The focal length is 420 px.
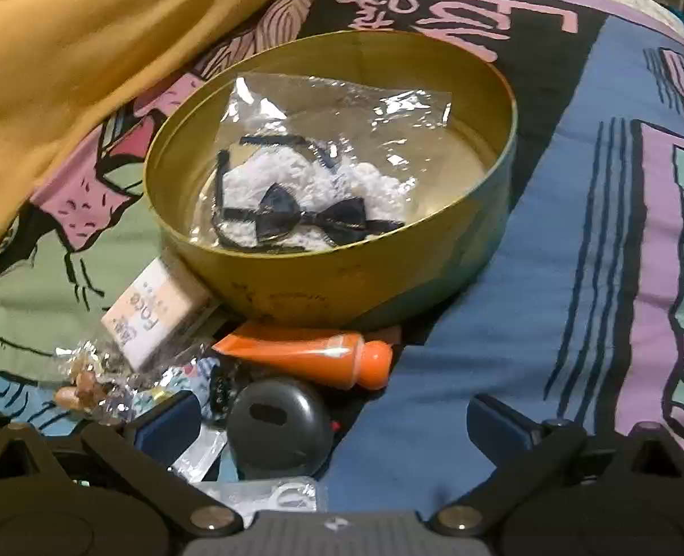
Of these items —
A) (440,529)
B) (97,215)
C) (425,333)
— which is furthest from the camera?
(97,215)

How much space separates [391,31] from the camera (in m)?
0.35

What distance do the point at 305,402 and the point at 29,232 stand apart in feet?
1.31

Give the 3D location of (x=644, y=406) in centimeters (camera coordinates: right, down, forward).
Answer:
(17.6, 7.3, 19.1)

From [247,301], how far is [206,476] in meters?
0.11

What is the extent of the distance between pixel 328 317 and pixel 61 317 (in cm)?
23.7

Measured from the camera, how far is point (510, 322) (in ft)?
0.82

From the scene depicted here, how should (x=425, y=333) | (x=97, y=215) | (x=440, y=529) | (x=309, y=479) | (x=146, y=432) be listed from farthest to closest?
(x=97, y=215), (x=425, y=333), (x=309, y=479), (x=146, y=432), (x=440, y=529)

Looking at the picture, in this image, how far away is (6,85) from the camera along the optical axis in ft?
1.13

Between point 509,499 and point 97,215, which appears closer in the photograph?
point 509,499

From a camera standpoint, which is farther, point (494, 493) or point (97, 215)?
point (97, 215)

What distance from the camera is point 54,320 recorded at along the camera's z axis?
11.91 inches

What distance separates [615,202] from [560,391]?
6.75 inches

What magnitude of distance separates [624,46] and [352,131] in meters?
0.46

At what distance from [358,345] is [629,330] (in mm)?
176

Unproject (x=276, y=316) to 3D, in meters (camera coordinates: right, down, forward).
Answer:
(-0.041, 0.024, 0.263)

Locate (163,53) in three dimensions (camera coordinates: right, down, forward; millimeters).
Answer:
(-248, -317, 494)

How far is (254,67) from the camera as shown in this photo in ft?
1.21

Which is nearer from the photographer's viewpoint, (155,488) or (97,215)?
(155,488)

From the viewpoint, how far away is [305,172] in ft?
1.05

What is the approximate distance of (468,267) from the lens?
0.864 feet

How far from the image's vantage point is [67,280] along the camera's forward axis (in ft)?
1.08

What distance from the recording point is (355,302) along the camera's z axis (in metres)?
0.24
